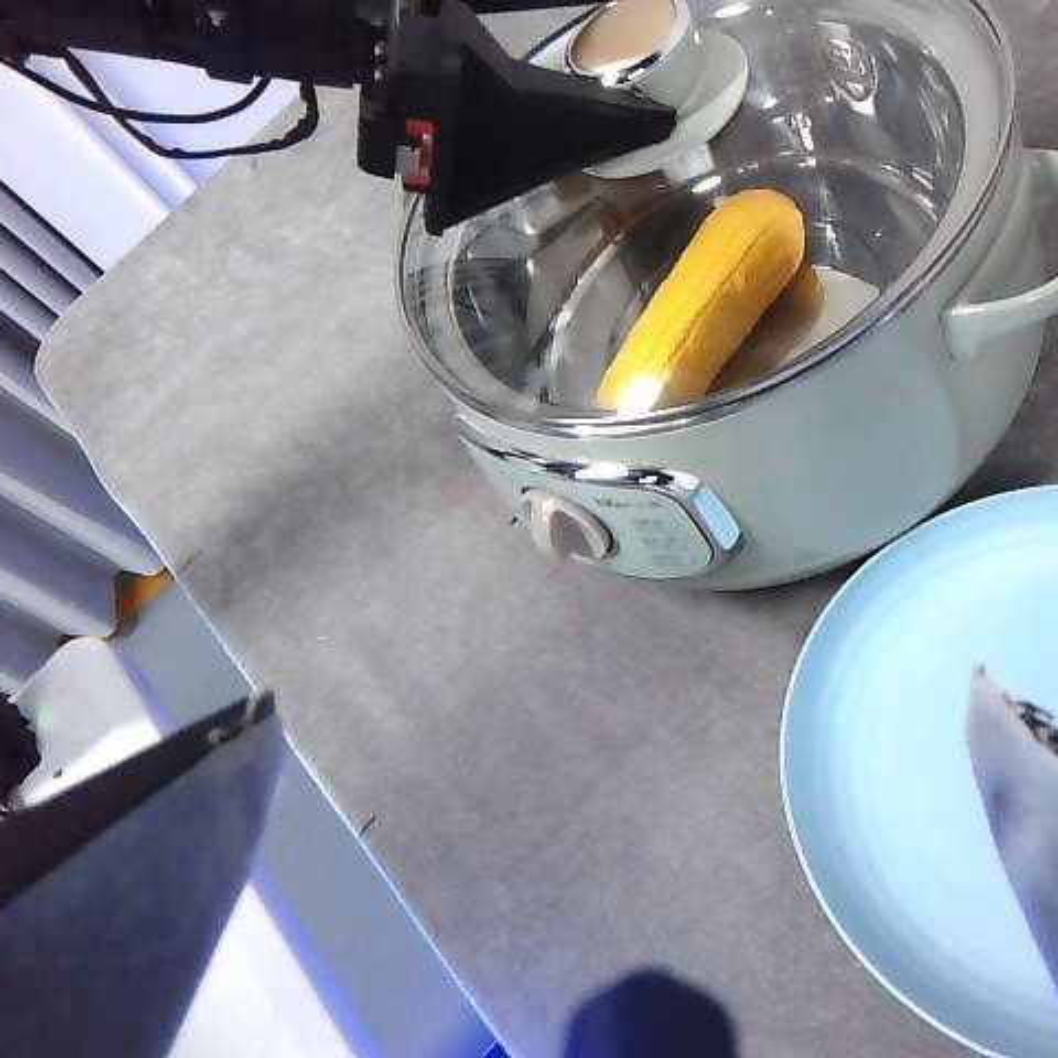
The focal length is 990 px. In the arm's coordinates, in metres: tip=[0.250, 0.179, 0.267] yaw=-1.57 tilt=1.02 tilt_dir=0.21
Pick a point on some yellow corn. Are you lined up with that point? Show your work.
Yellow corn: at (710, 298)
Going straight down, the gripper lands at: (873, 1022)
Offset right in the image ≈ -0.020 m
Offset up in the image ≈ 0.257 m
Image right, in the arm's axes = (cos(yaw), sin(yaw)) = (cos(-1.57), sin(-1.57)) = (0.001, -1.000)
Image up, in the arm's axes = (-sin(yaw), cos(yaw)) = (1.000, 0.001)
Move = offset right × image right + offset up × image up = -0.020 × (0.001, -1.000) + 0.257 × (1.000, 0.001) = (0.257, 0.020) m
Goal = tip + move = (0.250, 0.179) + (0.257, 0.020) = (0.507, 0.199) m
Distance to move = √(0.257² + 0.020²) = 0.258 m
Lined up (within 0.02 m)? 0.258 ≥ 0.02, so no
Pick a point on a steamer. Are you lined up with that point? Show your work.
Steamer: at (796, 455)
Going straight down, the gripper lands at: (873, 1022)
Offset right in the image ≈ 0.010 m (measured in the arm's xy plane; from this camera angle, the point appears left of the landing spot)
Offset up in the image ≈ 0.156 m
Image right, in the arm's axes = (cos(yaw), sin(yaw)) = (cos(-1.57), sin(-1.57)) = (0.001, -1.000)
Image up, in the arm's axes = (-sin(yaw), cos(yaw)) = (1.000, 0.001)
Move = offset right × image right + offset up × image up = 0.010 × (0.001, -1.000) + 0.156 × (1.000, 0.001) = (0.156, -0.010) m
Goal = tip + move = (0.250, 0.179) + (0.156, -0.010) = (0.406, 0.169) m
Distance to move = √(0.156² + (-0.010)²) = 0.156 m
Lined up (within 0.02 m)? 0.156 ≥ 0.02, so no
